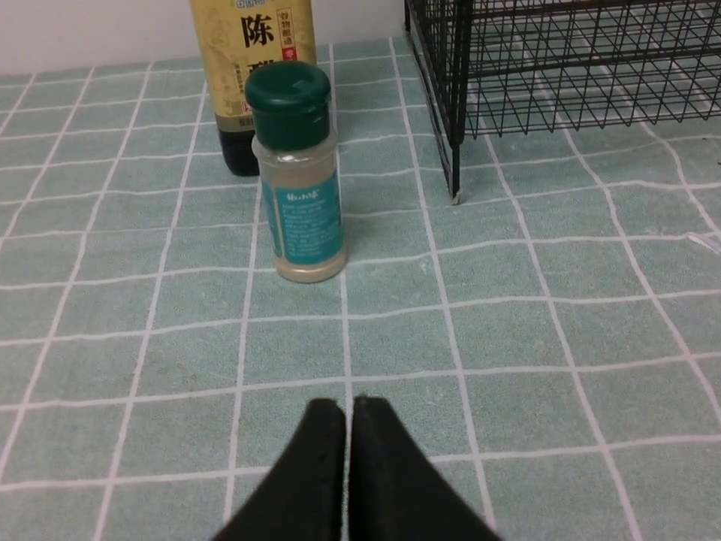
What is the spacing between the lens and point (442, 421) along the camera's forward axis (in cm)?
27.7

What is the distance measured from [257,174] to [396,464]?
34.9 centimetres

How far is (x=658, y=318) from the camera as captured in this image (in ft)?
1.030

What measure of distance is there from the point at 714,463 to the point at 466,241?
0.506 ft

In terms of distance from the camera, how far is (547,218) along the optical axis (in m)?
0.372

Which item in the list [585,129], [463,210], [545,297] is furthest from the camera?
[585,129]

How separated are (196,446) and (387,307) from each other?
0.110m

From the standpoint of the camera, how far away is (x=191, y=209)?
397 millimetres

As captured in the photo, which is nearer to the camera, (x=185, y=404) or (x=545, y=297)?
(x=185, y=404)

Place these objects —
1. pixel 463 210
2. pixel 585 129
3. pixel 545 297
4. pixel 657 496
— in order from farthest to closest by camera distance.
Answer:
pixel 585 129 > pixel 463 210 > pixel 545 297 > pixel 657 496

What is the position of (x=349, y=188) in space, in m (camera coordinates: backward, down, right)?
(-0.404, -0.049, -0.007)

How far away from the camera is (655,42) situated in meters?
0.482

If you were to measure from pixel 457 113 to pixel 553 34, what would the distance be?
0.783ft

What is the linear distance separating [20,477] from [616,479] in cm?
23.1

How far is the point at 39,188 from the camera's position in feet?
1.386

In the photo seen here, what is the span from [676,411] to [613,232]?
11.3 cm

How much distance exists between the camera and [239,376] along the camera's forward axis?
30.0 cm

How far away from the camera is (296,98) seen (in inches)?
10.94

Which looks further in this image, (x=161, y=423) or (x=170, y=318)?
(x=170, y=318)

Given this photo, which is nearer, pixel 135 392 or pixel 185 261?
pixel 135 392

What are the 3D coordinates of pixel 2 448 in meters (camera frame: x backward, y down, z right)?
(-0.278, 0.074, -0.149)

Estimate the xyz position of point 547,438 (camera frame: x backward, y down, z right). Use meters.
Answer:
(-0.270, 0.066, 0.074)

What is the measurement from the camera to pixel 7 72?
551mm
